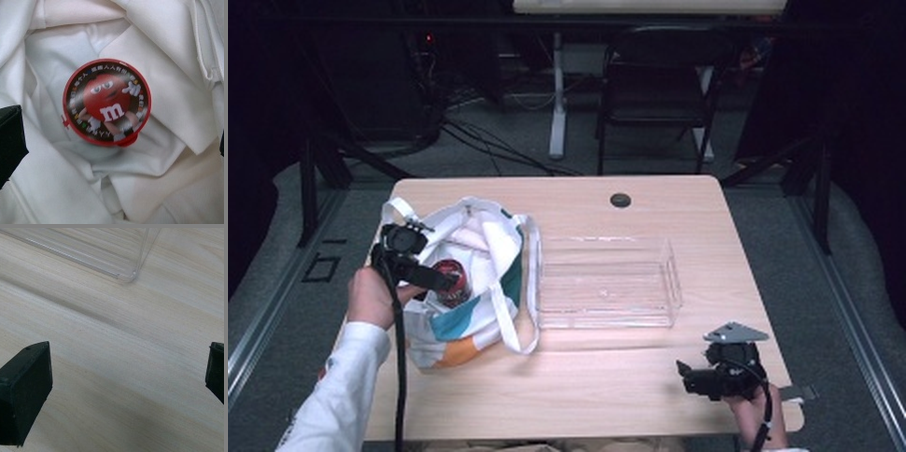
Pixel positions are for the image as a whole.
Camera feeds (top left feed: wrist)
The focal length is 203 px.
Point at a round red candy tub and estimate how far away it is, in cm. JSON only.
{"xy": [106, 102], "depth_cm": 14.5}
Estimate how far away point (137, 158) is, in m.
0.195
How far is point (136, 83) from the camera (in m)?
0.148
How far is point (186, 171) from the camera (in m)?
0.198
